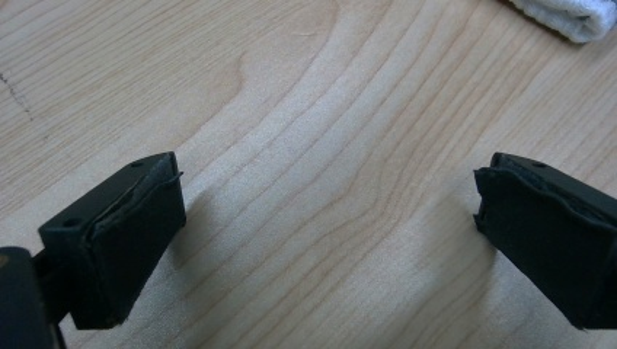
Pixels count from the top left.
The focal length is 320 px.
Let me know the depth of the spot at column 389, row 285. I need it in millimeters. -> About 88mm
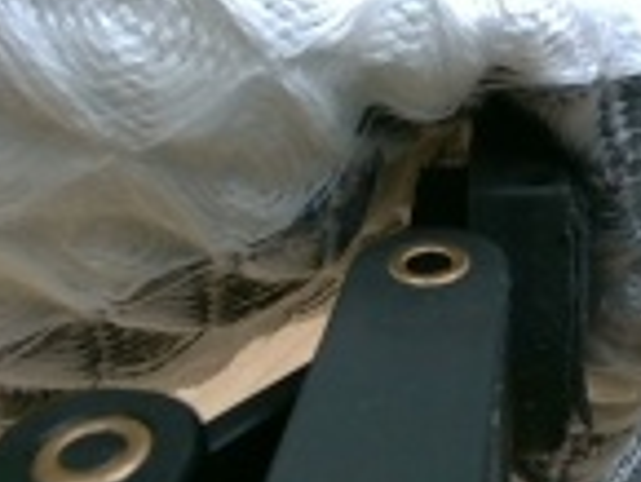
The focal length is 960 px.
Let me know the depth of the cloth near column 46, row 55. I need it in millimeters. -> About 68mm
